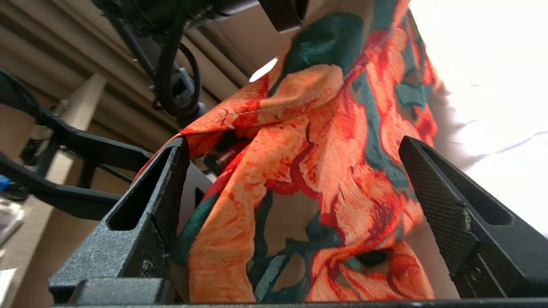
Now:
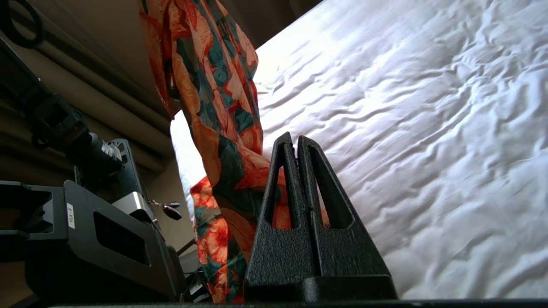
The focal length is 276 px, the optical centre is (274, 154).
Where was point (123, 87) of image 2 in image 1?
[217, 43]
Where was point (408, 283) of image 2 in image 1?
out of view
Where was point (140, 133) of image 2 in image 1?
[226, 94]
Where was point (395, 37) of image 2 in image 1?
out of view
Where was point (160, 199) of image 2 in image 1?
hidden
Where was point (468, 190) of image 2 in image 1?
out of view
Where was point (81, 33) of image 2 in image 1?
out of view
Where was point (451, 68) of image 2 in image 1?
out of view
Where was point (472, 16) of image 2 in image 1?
out of view
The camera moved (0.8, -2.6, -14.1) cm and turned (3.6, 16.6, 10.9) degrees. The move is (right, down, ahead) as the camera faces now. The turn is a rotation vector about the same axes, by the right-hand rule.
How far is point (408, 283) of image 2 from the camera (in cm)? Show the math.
Match in image 1: out of view, so can't triangulate
Depth ≈ 45.0 cm
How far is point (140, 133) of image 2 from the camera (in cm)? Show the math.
Match in image 1: (226, 94)
Lens distortion: small
Without the rotation = (226, 94) rotated by (-3.6, -16.6, -10.9) degrees = (128, 126)
Parallax in x = 128 − 140 = -12 px
Pixels from centre = 128 − 274 = -146 px
Depth = (focal length × move right − pixels from centre × move ahead) ÷ parallax = (276 × 0.8 − (-146) × (-14.1)) ÷ (-12) = (220.8 − 2058.6) ÷ (-12) = -1837.8 ÷ (-12) = 153.2 cm
